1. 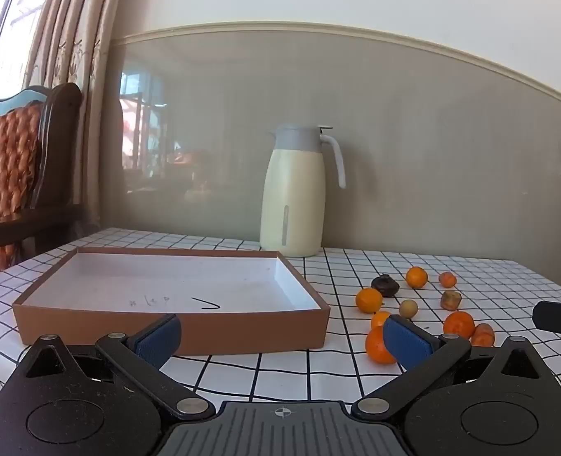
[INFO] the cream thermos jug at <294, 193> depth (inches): 24
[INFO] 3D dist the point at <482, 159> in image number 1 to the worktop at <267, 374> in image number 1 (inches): 31
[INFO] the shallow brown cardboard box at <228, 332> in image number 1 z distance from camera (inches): 11
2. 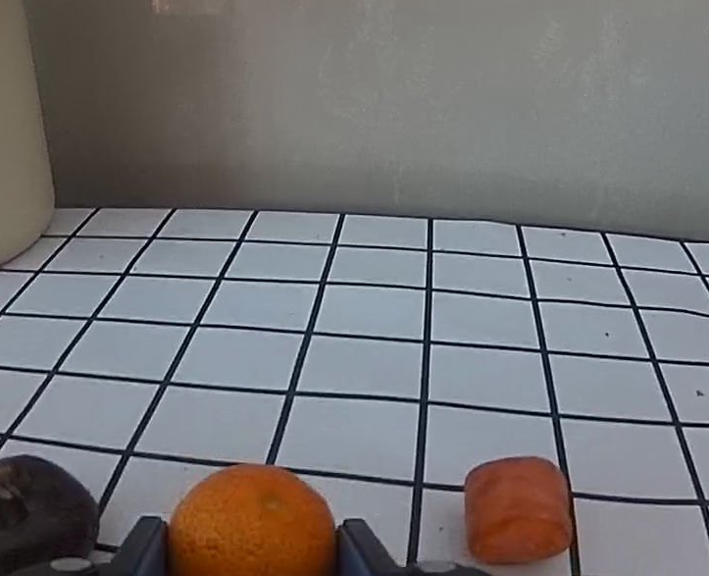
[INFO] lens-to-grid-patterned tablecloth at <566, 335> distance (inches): 12
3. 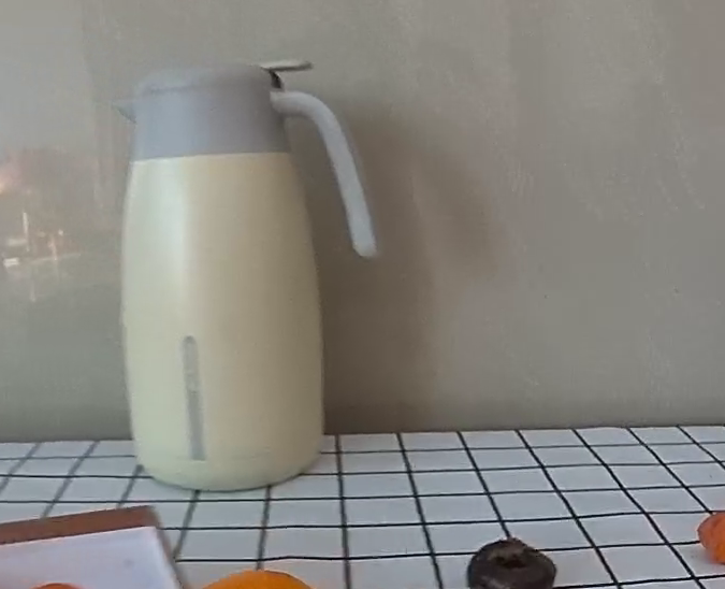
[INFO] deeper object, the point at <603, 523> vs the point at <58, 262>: point at <58, 262>
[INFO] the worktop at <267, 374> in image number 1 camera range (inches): 10
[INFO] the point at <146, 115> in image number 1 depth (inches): 29
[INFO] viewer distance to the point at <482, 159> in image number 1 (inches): 28
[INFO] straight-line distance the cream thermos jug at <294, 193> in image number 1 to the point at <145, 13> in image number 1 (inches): 29
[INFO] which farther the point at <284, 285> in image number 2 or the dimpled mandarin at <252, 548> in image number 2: point at <284, 285> in image number 2
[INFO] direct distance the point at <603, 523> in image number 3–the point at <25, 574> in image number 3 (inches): 13
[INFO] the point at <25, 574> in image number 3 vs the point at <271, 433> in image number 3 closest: point at <25, 574> in image number 3
